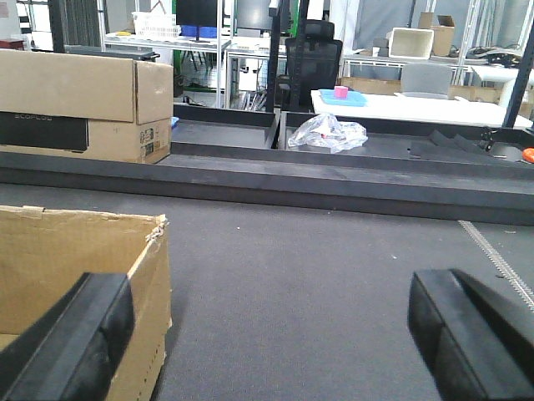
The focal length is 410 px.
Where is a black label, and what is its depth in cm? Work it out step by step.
Position in the image: (21, 129)
Opposite edges: (42, 147), (45, 115)
Size in pixels = sqrt((45 - 42)^2 + (147 - 115)^2) = 32 px
Actual size ≈ 7.7 cm
Distance = focal length * actual size / size in pixels = 410 * 7.7 / 32 = 98.7 cm
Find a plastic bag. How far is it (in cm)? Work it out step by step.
Position in the image: (323, 131)
Opposite edges: (299, 128), (367, 139)
Size in pixels = sqrt((367 - 299)^2 + (139 - 128)^2) = 69 px
Actual size ≈ 27.0 cm
Distance = focal length * actual size / size in pixels = 410 * 27.0 / 69 = 160.4 cm
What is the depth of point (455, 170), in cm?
118.2
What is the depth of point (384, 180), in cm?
112.3
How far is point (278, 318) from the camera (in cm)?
60.5
